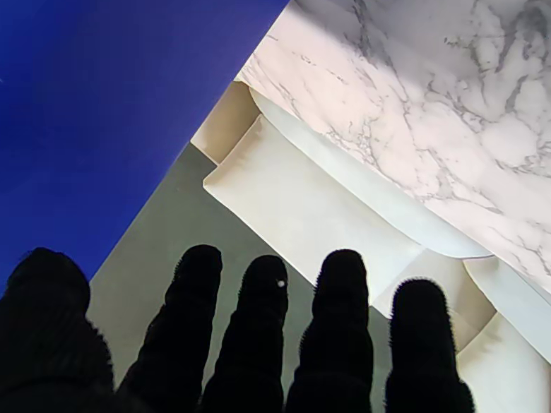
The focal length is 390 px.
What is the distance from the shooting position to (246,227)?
0.590m

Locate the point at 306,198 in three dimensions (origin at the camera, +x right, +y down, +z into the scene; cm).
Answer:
(4.4, -1.1, 59.1)

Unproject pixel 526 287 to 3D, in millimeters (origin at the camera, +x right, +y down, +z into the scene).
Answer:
(334, 110, 561)

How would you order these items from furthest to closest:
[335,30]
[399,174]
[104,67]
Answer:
[399,174]
[335,30]
[104,67]

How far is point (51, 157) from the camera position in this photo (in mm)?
125

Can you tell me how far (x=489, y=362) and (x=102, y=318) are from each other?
0.549 m

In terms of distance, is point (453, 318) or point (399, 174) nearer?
point (399, 174)

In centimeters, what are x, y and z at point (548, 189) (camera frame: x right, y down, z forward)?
(16.9, -1.0, 26.4)

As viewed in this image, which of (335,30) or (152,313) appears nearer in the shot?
(335,30)

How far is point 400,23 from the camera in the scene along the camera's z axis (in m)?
0.223

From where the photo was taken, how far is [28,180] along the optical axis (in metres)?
0.123

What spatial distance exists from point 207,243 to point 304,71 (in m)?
0.323

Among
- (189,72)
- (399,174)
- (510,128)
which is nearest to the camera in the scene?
(189,72)

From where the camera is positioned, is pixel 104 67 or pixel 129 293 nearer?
pixel 104 67

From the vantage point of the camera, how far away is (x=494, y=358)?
0.543 meters

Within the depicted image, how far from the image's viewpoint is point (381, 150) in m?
0.387

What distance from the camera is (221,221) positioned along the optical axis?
0.592 meters

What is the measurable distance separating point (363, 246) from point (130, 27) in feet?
1.632

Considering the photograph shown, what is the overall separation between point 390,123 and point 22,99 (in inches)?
11.05

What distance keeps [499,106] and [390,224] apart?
1.197ft

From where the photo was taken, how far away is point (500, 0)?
17.4 cm

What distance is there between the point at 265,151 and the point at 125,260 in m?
0.279

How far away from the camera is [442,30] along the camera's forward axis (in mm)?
208
